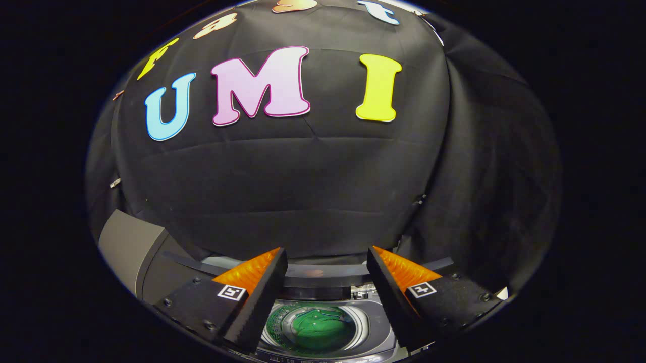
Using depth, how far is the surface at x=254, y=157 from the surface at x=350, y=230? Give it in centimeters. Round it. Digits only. 58
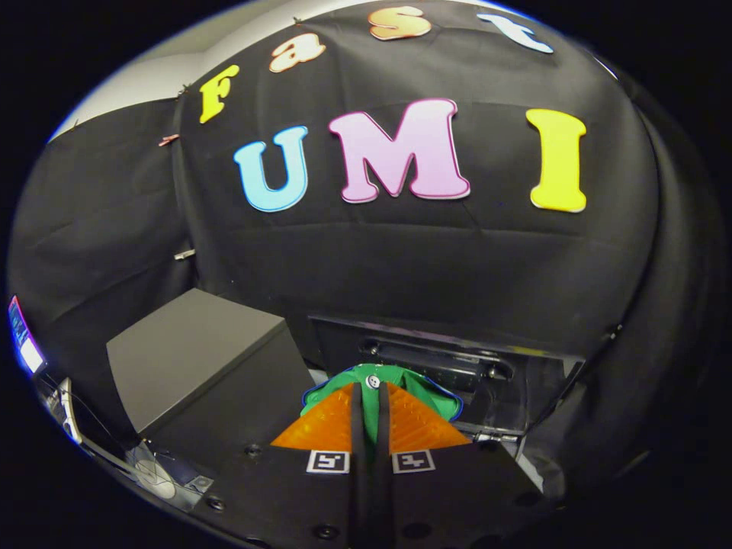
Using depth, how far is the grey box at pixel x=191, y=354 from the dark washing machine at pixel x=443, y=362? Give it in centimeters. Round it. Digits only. 37
